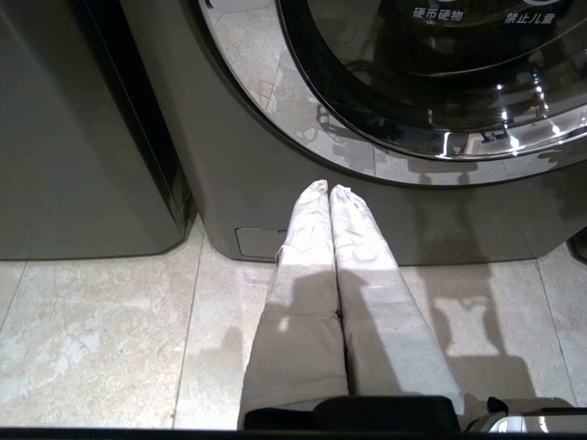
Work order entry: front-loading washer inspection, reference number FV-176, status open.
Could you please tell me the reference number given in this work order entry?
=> The reference number is FV-176.
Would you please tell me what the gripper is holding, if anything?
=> The gripper does not appear to be holding anything, as its two covered fingers are closed together with no object visible between them.
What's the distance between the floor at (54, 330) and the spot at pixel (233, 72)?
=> 626 mm
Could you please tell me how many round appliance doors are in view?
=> There is one round appliance door in view.
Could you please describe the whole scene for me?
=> The view looks down at the lower front of a dark grey appliance with a round, glossy door, which looks like a front-loading washing machine. Another dark grey panel stands to its left, and both rest on a beige tiled floor. Two pale, fabric-covered gripper fingers reach in from the bottom edge and cast shadows.
